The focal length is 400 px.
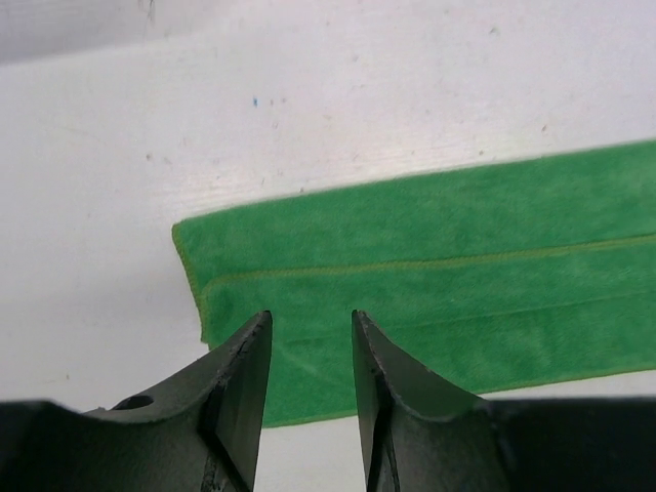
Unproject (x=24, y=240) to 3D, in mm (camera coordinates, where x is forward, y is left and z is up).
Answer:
(260, 205, 6)

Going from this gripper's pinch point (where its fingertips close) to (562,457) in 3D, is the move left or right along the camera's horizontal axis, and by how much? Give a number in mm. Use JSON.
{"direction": "right", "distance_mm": 26}

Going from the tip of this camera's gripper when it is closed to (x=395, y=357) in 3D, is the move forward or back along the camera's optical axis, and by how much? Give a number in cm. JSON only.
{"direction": "back", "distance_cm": 5.1}

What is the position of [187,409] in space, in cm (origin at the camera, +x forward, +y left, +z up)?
(6.4, 2.4, -2.6)

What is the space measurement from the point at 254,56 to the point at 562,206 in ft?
0.727

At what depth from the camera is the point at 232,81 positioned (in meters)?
0.254

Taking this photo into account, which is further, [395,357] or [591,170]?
[591,170]

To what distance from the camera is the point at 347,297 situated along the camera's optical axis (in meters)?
0.261

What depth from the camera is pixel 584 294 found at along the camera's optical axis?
0.263 m

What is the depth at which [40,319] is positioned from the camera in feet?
0.870

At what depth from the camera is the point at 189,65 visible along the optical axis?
253 mm

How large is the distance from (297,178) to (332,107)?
0.051 meters

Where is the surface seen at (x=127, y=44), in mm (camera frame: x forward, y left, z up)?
(251, 132, 130)

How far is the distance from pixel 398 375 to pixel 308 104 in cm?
21.1

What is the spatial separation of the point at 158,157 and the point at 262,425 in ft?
0.628

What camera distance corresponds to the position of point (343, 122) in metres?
0.257

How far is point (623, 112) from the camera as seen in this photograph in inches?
10.19

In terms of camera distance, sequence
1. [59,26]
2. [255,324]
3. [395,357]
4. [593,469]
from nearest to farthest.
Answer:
1. [593,469]
2. [395,357]
3. [255,324]
4. [59,26]

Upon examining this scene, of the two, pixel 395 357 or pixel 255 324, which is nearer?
pixel 395 357

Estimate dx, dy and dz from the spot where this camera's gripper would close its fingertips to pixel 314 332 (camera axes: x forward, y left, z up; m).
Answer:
(0.114, 0.005, -0.030)

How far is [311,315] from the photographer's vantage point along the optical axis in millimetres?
261

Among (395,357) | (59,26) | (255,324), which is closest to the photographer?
(395,357)

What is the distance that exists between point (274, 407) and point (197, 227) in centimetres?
13.1

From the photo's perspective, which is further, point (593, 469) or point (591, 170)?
point (591, 170)

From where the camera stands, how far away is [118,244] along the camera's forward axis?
0.262m

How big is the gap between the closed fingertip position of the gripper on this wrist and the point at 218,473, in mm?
79

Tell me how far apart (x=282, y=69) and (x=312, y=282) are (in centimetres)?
13.8
